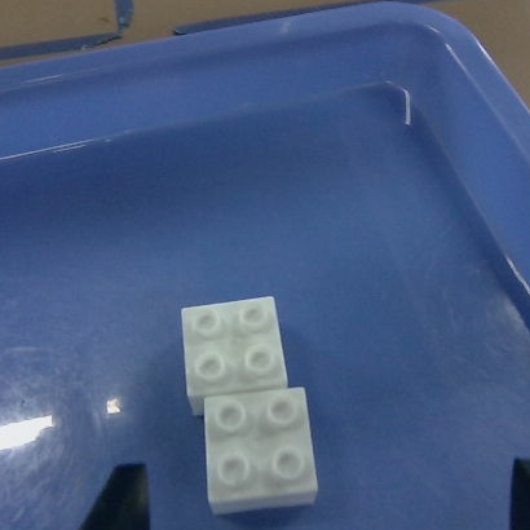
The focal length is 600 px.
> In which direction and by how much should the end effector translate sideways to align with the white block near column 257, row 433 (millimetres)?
left 19 mm
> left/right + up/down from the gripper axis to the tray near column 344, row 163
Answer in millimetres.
right 15 mm / up 91 mm
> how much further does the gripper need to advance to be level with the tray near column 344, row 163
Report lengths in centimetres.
~11.2 cm
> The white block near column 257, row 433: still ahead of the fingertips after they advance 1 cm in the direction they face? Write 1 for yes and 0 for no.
1
